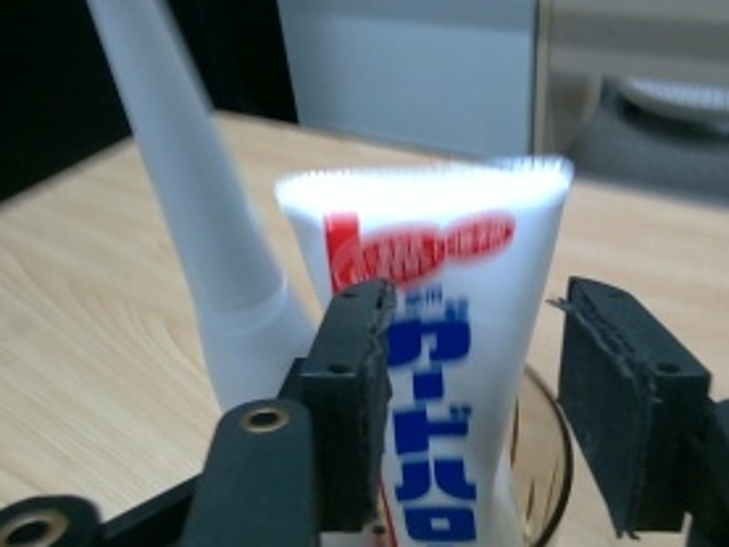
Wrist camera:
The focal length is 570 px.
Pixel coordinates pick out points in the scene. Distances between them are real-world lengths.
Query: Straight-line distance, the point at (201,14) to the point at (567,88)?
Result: It's about 0.89 m.
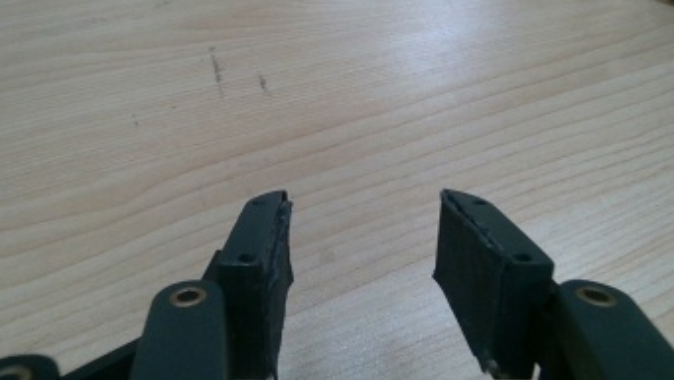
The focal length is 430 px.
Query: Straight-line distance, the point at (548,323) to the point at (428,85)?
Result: It's about 0.16 m.
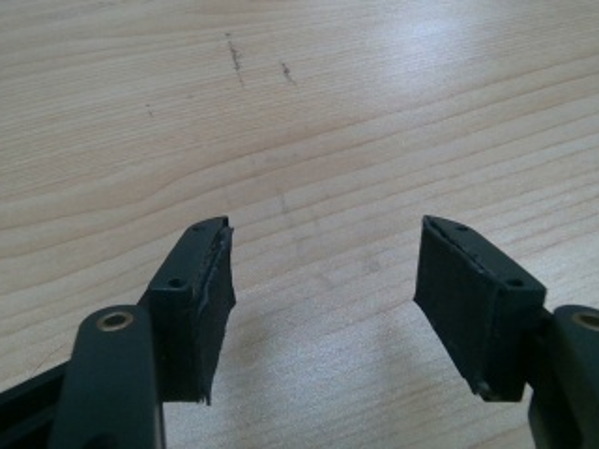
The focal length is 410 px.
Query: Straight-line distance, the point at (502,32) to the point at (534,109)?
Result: It's about 0.05 m.
